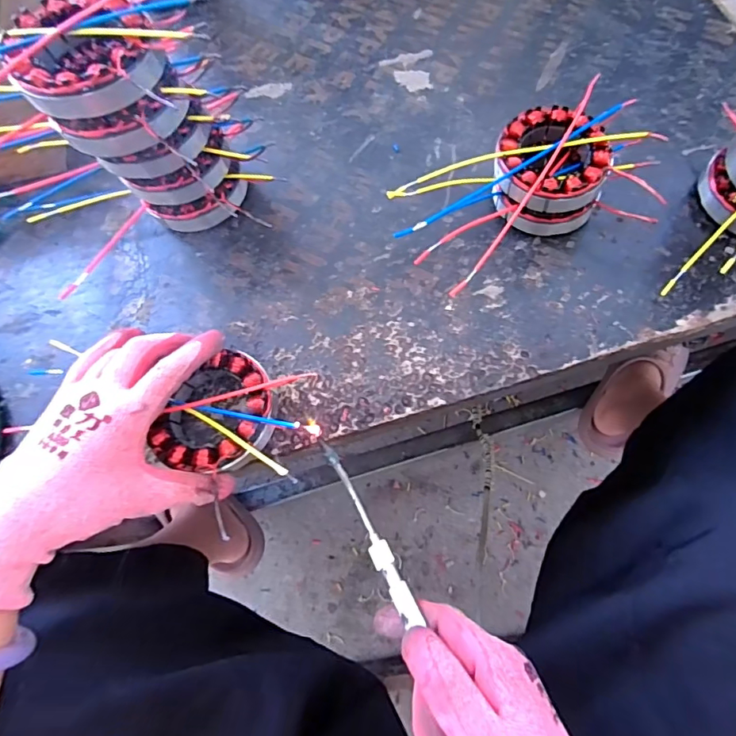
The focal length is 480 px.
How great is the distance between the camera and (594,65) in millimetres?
427

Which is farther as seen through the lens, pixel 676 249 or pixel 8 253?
pixel 8 253

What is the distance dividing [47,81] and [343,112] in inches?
9.92

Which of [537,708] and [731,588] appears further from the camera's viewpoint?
[731,588]

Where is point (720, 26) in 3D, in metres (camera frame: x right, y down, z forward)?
(0.362, -0.350, 0.420)

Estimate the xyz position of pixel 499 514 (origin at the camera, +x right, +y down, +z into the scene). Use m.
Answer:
(0.231, 0.249, 0.840)

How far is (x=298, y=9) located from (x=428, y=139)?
240mm

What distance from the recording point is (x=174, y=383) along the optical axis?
1.056 feet

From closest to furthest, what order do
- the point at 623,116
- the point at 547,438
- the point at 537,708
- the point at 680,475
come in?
1. the point at 537,708
2. the point at 680,475
3. the point at 623,116
4. the point at 547,438

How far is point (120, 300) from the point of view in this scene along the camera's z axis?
415 millimetres

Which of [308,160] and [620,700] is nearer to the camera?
[620,700]

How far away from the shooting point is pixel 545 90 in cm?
43.0

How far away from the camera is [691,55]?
41.5 cm

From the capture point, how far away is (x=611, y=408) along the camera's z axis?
652mm

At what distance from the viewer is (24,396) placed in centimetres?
40.3

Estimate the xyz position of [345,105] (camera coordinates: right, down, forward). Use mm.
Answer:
(-22, -262, 454)

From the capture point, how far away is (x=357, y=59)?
0.470 m

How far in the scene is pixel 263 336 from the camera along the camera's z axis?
0.391m

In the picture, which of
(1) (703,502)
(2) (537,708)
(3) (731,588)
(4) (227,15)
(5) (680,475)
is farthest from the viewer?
(4) (227,15)

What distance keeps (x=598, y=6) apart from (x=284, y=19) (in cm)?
33.9

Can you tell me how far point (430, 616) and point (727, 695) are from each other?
6.96 inches

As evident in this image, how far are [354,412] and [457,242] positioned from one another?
165 millimetres

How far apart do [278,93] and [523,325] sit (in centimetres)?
34.2
